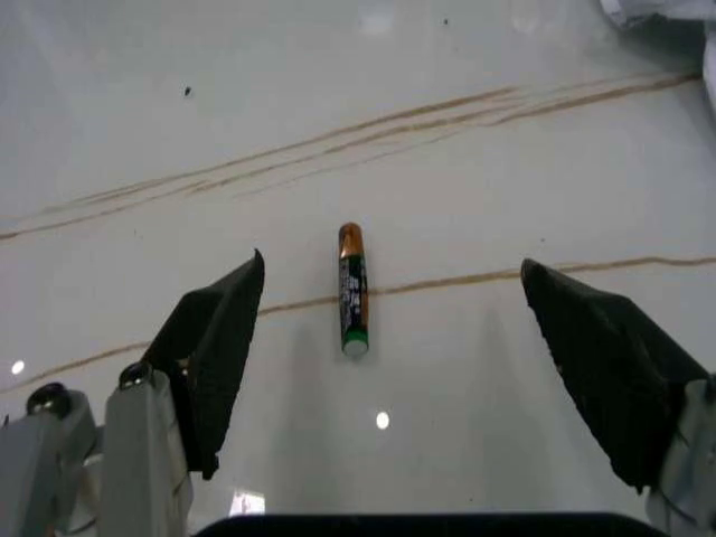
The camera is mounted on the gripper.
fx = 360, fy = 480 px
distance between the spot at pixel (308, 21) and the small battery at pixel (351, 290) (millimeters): 188
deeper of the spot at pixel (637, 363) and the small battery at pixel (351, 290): small battery at pixel (351, 290)
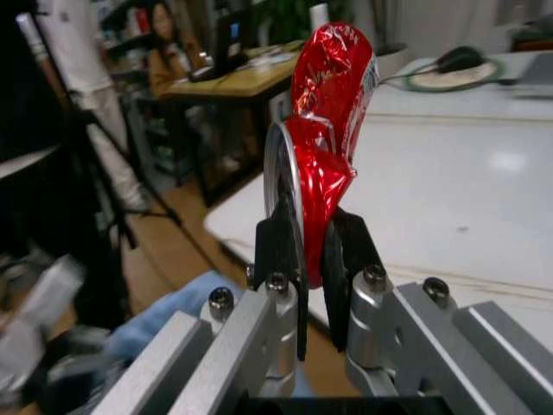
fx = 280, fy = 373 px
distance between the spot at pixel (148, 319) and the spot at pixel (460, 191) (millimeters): 402
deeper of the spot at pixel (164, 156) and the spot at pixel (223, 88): spot at pixel (164, 156)
